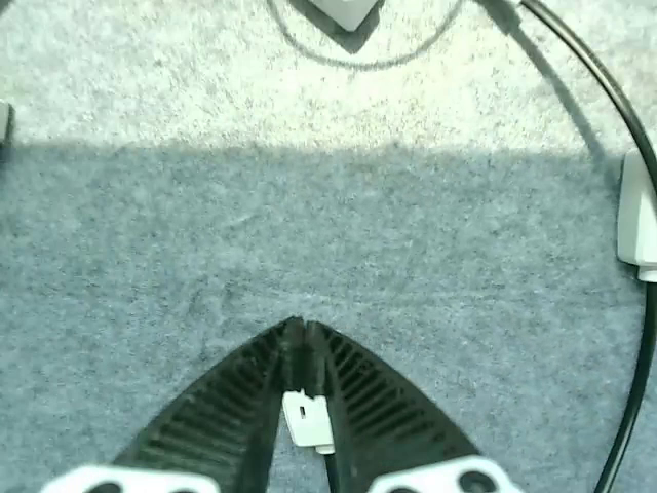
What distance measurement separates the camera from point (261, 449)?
0.091 m

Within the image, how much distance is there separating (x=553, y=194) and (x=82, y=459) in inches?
10.42

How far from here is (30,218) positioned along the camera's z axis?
0.229m

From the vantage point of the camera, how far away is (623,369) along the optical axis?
8.32 inches

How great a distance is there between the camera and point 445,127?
0.210 m

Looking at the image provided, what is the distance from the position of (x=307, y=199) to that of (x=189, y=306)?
7.8 centimetres

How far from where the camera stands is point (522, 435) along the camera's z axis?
0.217 m

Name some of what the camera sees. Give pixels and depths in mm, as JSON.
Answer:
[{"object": "small white plug", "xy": [306, 419], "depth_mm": 206}]

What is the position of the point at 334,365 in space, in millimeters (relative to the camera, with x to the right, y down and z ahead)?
(-1, 27, 105)

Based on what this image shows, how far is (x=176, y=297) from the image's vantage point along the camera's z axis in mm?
226

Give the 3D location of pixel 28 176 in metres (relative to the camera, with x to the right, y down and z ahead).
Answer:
(-0.153, -0.035, 0.227)

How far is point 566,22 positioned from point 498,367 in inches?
6.16

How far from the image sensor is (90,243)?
0.228 meters

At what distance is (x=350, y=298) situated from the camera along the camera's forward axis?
21.9 cm

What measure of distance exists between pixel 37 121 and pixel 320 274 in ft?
0.512
